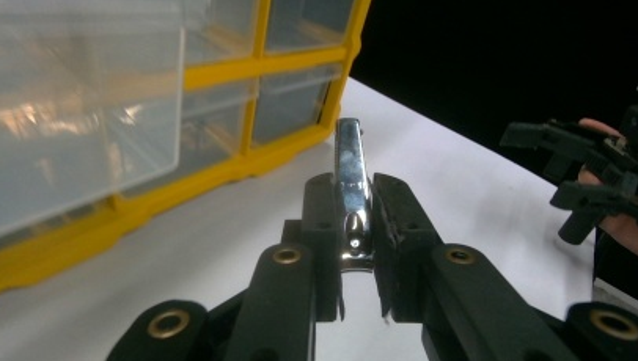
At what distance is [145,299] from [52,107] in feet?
0.519

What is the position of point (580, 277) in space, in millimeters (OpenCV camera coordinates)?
(278, 103, 357)

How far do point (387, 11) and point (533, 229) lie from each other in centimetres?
97.2

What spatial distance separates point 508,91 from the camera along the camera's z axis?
3.414 ft

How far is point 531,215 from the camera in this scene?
42.3 centimetres

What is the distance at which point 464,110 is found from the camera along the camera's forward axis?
113.2cm

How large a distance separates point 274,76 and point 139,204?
0.148m

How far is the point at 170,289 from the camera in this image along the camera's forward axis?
23.3 cm

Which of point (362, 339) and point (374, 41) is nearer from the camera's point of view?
point (362, 339)

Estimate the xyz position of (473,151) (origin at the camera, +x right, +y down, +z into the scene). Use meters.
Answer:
(0.239, -0.045, 0.524)

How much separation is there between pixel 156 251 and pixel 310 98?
0.708 feet

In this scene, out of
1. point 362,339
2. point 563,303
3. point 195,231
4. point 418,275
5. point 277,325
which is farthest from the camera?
point 563,303

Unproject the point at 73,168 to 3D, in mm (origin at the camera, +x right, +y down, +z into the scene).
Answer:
(-86, -4, 119)

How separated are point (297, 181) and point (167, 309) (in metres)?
0.298

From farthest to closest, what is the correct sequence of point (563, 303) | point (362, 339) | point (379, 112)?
point (379, 112) > point (563, 303) > point (362, 339)

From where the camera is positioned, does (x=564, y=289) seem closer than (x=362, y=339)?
No

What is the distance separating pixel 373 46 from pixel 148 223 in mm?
1123

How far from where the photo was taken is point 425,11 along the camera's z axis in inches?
42.66

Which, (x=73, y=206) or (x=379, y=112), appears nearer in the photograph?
(x=73, y=206)

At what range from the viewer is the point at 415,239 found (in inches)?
2.93

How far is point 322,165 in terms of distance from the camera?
1.291 ft

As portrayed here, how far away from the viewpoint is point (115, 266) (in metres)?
0.236

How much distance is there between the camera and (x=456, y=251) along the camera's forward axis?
0.072m
